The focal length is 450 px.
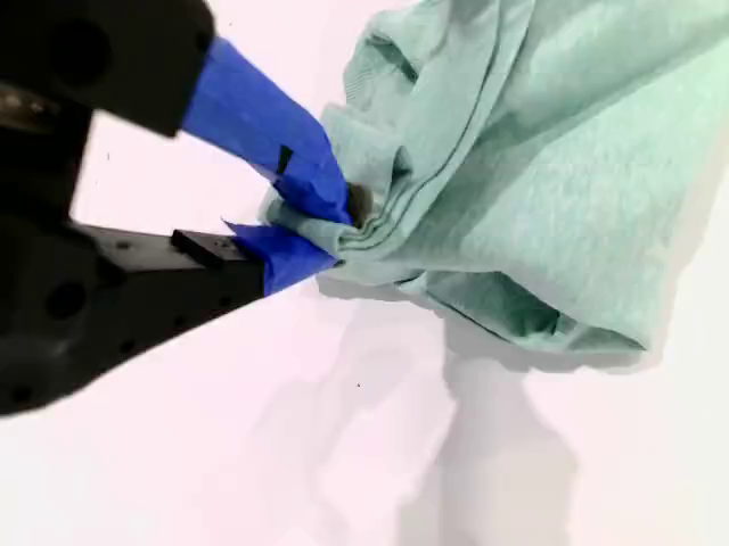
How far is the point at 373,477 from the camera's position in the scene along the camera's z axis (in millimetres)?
156

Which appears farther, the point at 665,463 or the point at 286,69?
the point at 286,69

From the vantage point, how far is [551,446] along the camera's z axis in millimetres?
117

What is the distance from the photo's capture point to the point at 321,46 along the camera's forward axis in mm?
188

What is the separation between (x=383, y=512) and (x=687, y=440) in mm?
95

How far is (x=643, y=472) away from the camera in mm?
106

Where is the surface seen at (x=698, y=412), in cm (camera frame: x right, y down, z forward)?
(7.5, 3.0, 10.0)

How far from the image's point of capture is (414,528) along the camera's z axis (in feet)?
0.474

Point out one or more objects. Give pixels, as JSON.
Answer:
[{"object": "t-shirt", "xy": [535, 193]}]

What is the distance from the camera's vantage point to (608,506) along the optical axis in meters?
0.110

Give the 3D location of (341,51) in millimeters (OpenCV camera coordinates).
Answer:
(-11, -92, 180)

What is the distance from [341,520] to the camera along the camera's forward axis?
0.537 ft

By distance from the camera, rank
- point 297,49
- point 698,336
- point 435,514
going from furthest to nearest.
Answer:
1. point 297,49
2. point 435,514
3. point 698,336

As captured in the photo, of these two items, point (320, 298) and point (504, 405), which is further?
point (320, 298)

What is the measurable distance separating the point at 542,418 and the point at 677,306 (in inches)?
1.68

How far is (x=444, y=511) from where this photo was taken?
0.137 meters

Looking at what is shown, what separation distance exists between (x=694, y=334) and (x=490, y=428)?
5.6 centimetres

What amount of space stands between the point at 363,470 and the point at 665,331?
10.5 centimetres
